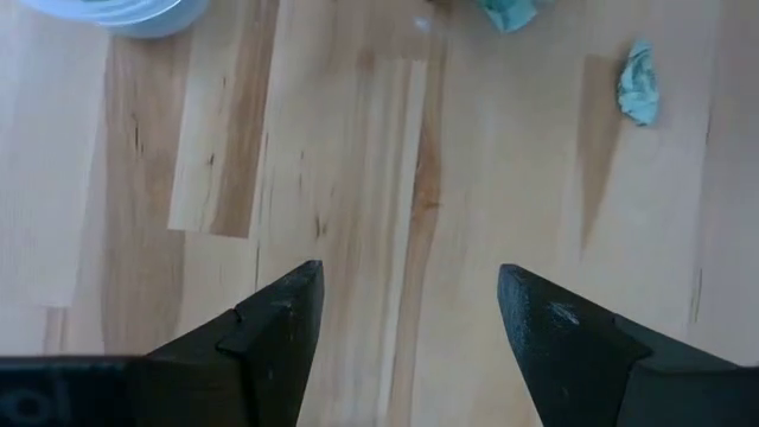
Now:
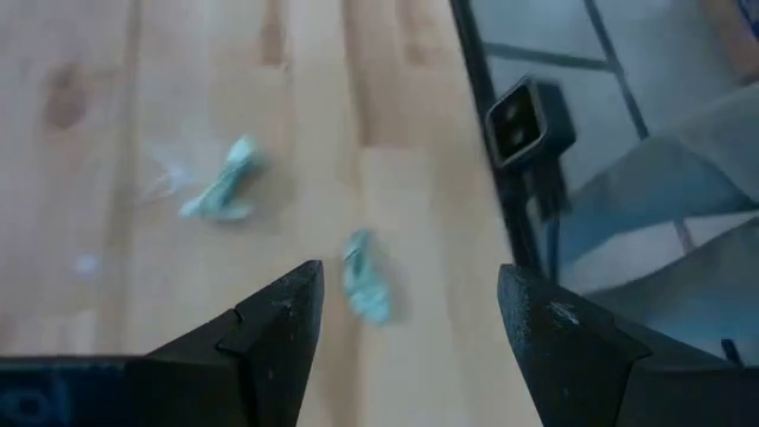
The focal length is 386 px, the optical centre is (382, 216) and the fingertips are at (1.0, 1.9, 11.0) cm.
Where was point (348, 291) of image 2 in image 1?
[623, 89]
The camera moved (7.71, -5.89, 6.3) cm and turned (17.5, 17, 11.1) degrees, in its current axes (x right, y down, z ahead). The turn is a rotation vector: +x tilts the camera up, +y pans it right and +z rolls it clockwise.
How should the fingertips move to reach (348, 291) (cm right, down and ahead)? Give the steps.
In image 1: (623, 89)
Lens distortion: small
Without the rotation = (623, 89) rotated by (-17.5, -17, -11.1) degrees = (464, 192)
Shift in x = 464 − 348 = 116 px
Pixels from centre = 464 − 382 = 82 px
Depth = (focal length × move right − pixels from centre × move ahead) ÷ shift = (386 × 7.71 − 82 × 6.3) ÷ 116 = (2976.06 − 516.6) ÷ 116 = 2459.46 ÷ 116 = 21.2 cm
Right of the camera = (x − centre x) × depth ÷ focal length = (348 − 382) × 21.2 ÷ 386 = -1.9 cm
Down from the camera = (y − centre y) × depth ÷ focal length = (291 − 216) × 21.2 ÷ 386 = 4.1 cm
Offset = (right, down, depth) − fingertips = (-1.9, 4.1, 21.2) − (1.0, 1.9, 11.0) = (-2.9, 2.2, 10.2) cm
Between the fingers? no
